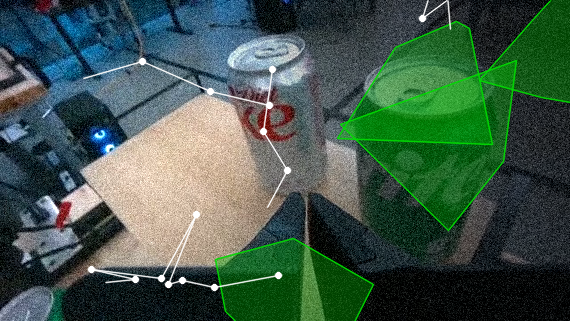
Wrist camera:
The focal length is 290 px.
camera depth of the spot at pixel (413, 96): 5.6 in
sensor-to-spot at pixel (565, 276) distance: 1.4 in
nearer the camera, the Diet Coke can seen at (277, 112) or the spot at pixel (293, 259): The spot at pixel (293, 259)
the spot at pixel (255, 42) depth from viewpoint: 8.5 in
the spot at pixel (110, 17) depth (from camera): 151.4 in
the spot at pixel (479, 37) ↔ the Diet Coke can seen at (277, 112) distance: 113.1 in
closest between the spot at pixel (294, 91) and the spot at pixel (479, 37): The spot at pixel (294, 91)
